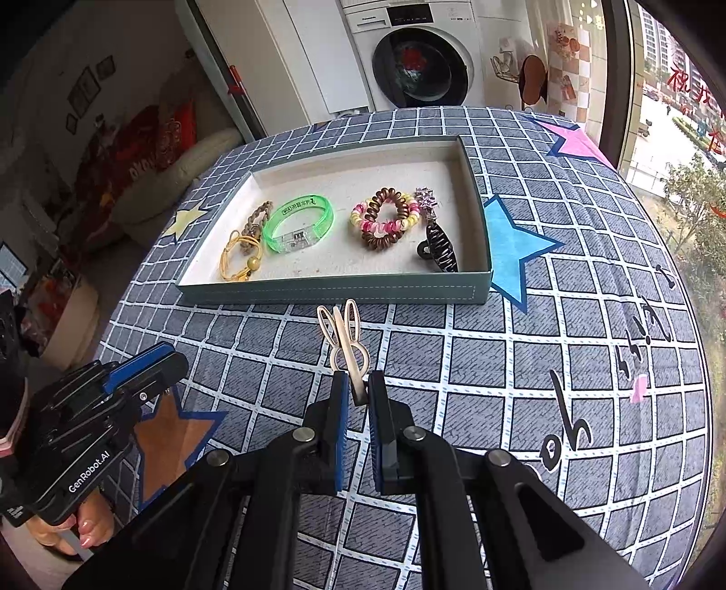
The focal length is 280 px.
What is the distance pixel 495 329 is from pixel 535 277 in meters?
0.059

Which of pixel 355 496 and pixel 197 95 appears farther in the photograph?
pixel 197 95

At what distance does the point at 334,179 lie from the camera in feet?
1.058

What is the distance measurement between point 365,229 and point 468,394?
0.151 meters

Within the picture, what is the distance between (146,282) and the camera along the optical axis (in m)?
0.348

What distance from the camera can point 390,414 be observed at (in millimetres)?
90

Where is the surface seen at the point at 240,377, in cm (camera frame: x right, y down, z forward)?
(-9.4, 5.5, 21.0)

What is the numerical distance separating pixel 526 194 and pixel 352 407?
0.862ft

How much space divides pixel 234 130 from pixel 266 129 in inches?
9.68

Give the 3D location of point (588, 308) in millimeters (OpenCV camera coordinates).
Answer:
(176, -1, 156)

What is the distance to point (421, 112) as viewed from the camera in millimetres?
390

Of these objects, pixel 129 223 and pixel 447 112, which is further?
pixel 129 223

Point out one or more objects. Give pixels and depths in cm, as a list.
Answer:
- beige rabbit-ear hair clip (344, 338): 13.8 cm

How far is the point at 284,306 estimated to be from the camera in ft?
0.773

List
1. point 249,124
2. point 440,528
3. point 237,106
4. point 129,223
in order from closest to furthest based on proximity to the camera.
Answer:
point 440,528, point 237,106, point 249,124, point 129,223

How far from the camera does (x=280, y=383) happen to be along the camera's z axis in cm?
19.7

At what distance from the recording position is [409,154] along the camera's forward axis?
295 millimetres

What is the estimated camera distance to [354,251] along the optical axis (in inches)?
9.55
